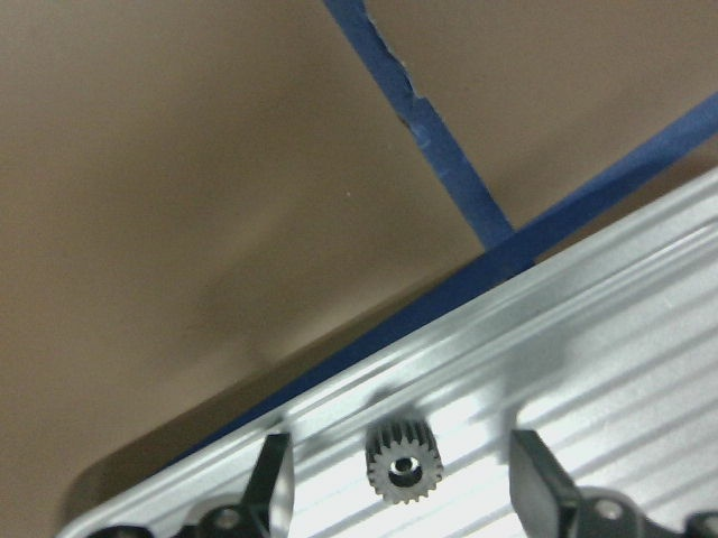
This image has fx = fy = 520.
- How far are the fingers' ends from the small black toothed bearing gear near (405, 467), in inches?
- 0.4 in
